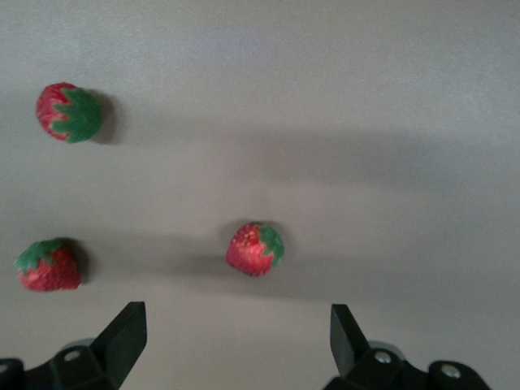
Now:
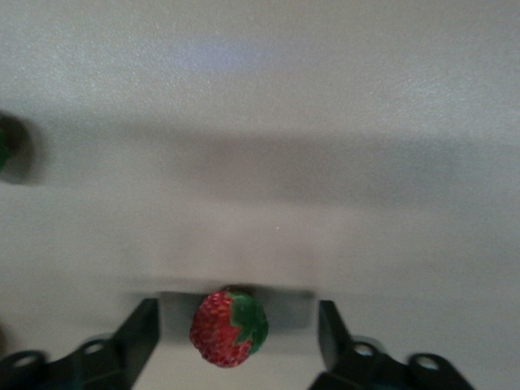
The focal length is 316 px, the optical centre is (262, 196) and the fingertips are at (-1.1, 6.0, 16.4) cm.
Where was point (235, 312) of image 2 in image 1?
[261, 235]
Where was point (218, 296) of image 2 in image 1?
[248, 227]
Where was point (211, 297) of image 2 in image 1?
[243, 227]
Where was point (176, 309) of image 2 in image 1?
[217, 239]
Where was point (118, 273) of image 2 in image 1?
[173, 215]
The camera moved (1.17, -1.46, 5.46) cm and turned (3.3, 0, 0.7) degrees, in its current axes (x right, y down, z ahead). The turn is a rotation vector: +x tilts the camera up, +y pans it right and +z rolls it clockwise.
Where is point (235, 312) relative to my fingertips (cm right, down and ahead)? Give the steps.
Match in image 1: (261, 235)
Lens distortion: small
Without the rotation = (261, 235) rotated by (-3.3, 0, -0.7) degrees = (262, 254)
Shift in y = 254 - 312 = -58 px
Pixels from centre = 254 - 196 = 58 px
Depth = (focal length * move down - pixels from centre * move ahead) / shift = (316 * (-1.46) - 58 * 5.46) / (-58) = (-461.36 - 316.68) / (-58) = -778.04 / (-58) = 13.4 cm
Right of the camera = (x - centre x) * depth / focal length = (235 - 262) * 13.4 / 316 = -1.1 cm
Down from the camera = (y - centre y) * depth / focal length = (312 - 196) * 13.4 / 316 = 4.9 cm
Offset = (right, down, depth) - fingertips = (-1.1, 4.9, 13.4) - (-1.1, 6.0, 16.4) = (0.0, -1.1, -3.0) cm
Between the fingers? maybe
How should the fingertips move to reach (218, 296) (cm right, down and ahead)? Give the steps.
Match in image 1: (248, 227)
Lens distortion: small
Without the rotation = (248, 227) rotated by (-3.3, 0, -0.7) degrees = (248, 246)
Shift in y = 246 - 296 = -50 px
Pixels from centre = 246 - 196 = 50 px
Depth = (focal length * move down - pixels from centre * move ahead) / shift = (316 * (-1.46) - 50 * 5.46) / (-50) = (-461.36 - 273) / (-50) = -734.36 / (-50) = 14.7 cm
Right of the camera = (x - centre x) * depth / focal length = (218 - 262) * 14.7 / 316 = -2.0 cm
Down from the camera = (y - centre y) * depth / focal length = (296 - 196) * 14.7 / 316 = 4.7 cm
Offset = (right, down, depth) - fingertips = (-2.0, 4.7, 14.7) - (-1.1, 6.0, 16.4) = (-0.9, -1.3, -1.7) cm
Between the fingers? maybe
